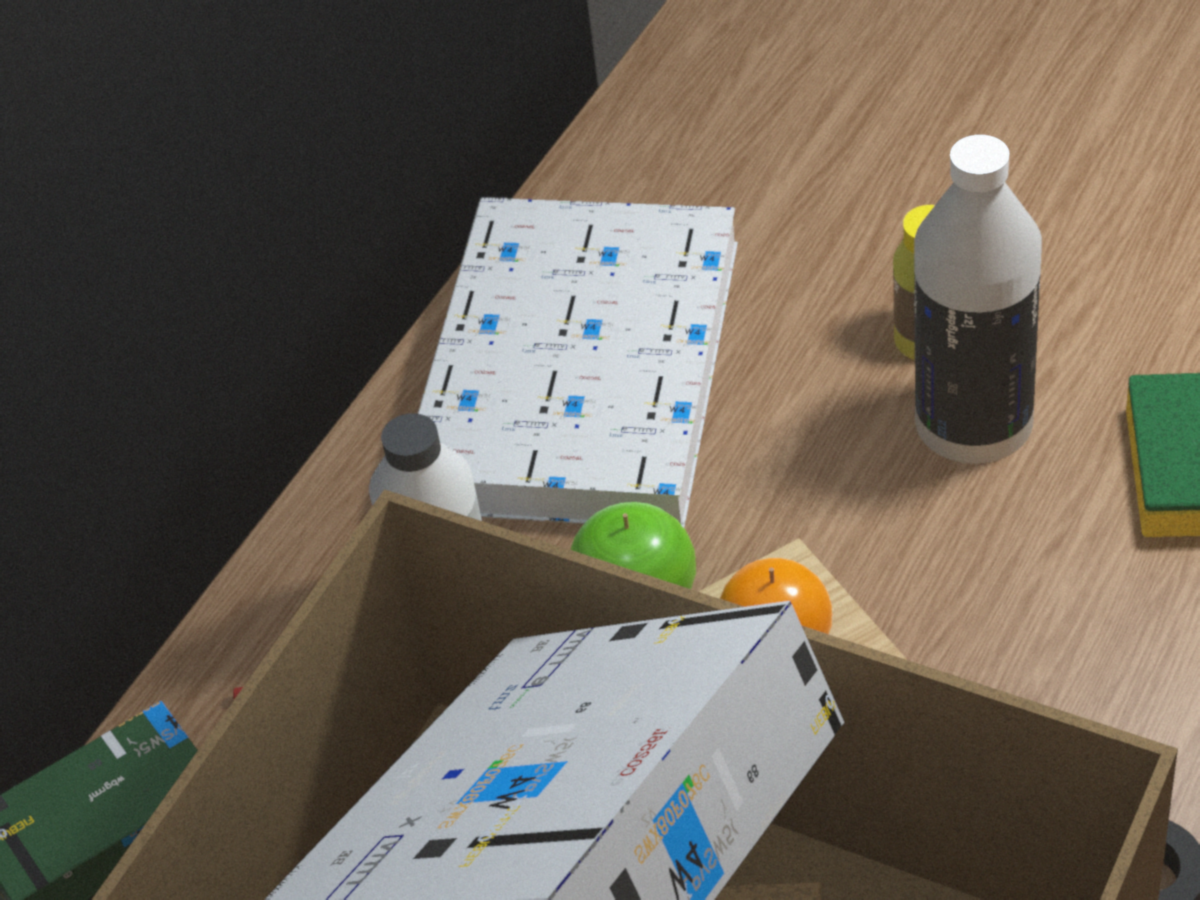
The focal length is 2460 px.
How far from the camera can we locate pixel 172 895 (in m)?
1.11

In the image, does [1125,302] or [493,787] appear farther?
[1125,302]

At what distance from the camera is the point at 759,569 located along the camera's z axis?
4.257 ft

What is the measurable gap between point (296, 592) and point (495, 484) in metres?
0.13

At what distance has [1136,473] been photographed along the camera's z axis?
4.516 ft

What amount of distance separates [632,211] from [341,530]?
0.28 m

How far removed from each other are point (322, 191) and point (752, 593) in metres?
0.71

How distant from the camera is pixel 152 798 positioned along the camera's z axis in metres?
1.22

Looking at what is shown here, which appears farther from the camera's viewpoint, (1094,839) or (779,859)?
(779,859)

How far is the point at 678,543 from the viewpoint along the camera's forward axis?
1.32m

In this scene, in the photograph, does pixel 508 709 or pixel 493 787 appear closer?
pixel 493 787

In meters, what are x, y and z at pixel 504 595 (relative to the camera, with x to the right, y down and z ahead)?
(-0.047, 0.072, 1.214)

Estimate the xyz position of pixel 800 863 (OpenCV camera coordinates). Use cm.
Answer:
(10.1, 20.8, 123.4)

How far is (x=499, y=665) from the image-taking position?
1.16 m

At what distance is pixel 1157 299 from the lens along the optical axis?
1.48 meters

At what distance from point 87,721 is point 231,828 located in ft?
2.24

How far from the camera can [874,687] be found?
44.20 inches
